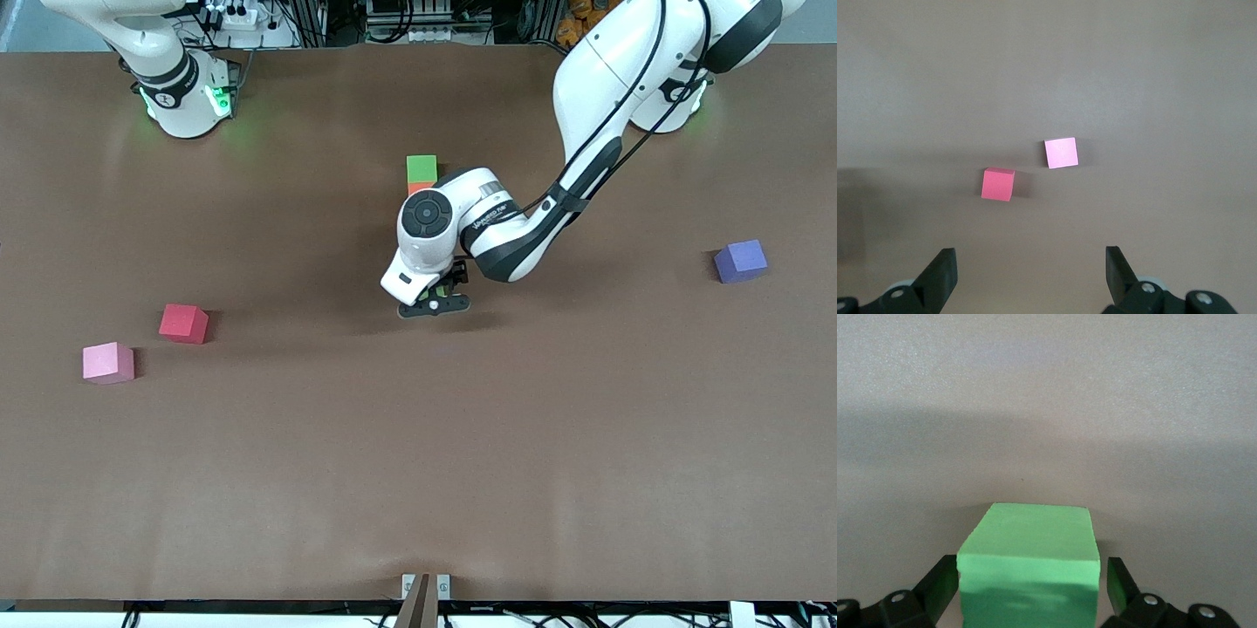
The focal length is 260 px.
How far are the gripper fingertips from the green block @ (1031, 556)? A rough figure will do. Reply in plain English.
The straight-line distance between the gripper tips and the green block @ (1031, 556) is 7 centimeters.
